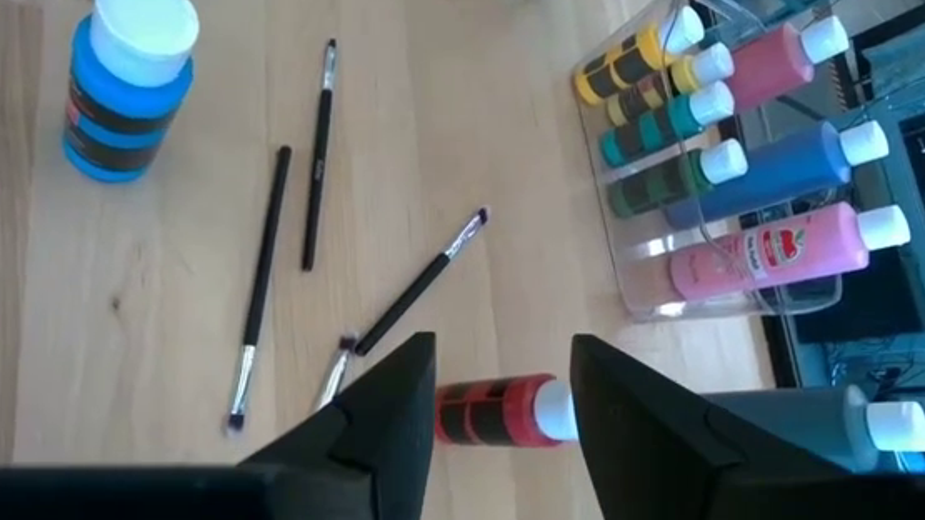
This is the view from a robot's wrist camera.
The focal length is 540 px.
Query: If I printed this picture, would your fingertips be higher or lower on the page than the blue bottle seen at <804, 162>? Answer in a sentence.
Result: The fingertips are lower in the picture.
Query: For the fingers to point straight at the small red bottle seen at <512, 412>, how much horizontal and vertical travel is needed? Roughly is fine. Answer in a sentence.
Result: Translate 1 centimetre to the right and 9 centimetres down.
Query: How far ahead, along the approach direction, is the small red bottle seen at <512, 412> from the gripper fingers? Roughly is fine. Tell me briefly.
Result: About 11 centimetres, forward only.
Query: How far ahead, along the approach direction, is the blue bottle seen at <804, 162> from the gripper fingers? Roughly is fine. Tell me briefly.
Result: The blue bottle seen at <804, 162>: 31 centimetres.
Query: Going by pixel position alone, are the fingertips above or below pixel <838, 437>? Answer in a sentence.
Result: In the shot, the fingertips are above pixel <838, 437>.
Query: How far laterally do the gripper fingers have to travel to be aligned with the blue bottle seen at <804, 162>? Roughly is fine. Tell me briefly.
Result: 25 centimetres to the right or so.
